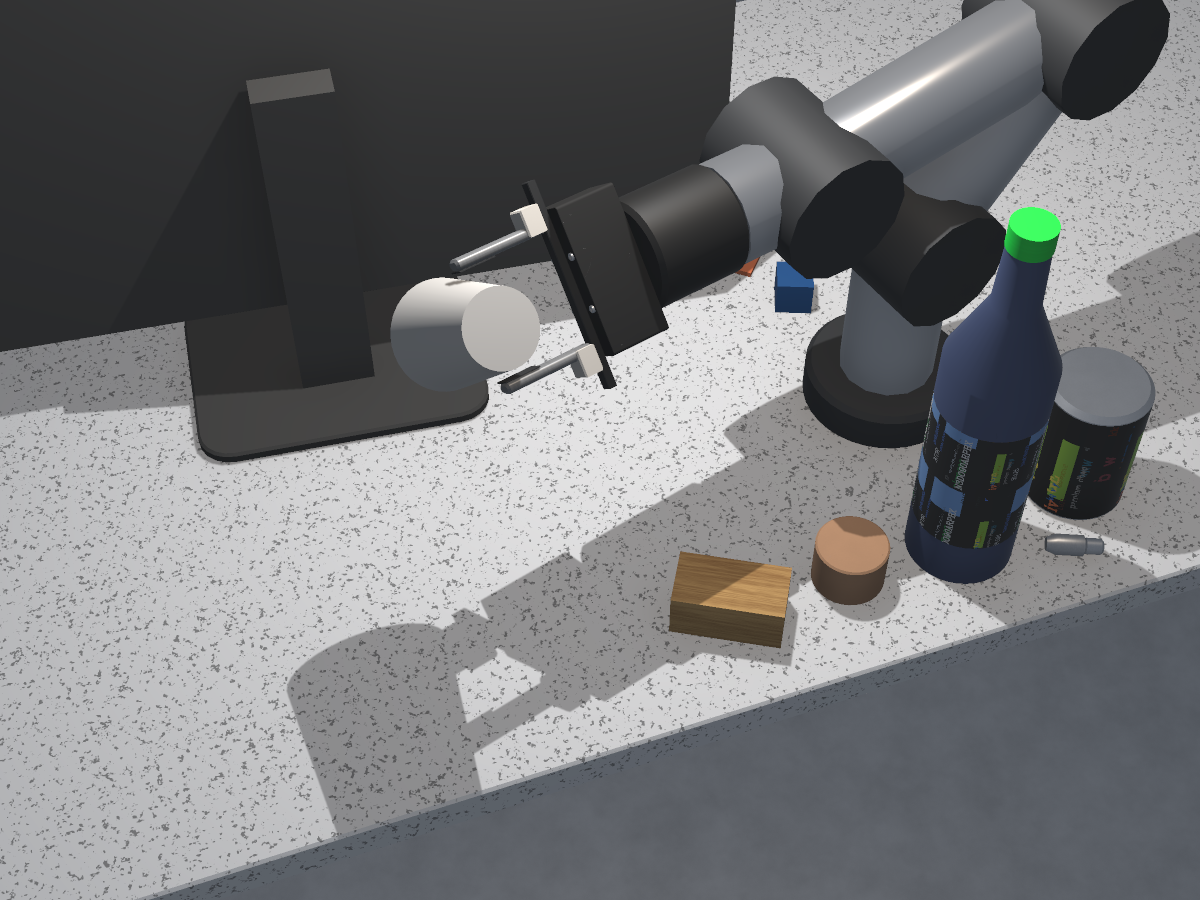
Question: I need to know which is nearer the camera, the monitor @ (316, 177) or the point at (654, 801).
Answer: monitor @ (316, 177)

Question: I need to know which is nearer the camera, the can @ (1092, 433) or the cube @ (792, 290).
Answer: can

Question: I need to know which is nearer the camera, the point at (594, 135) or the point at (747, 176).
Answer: point at (747, 176)

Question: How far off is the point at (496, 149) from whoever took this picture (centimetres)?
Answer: 127

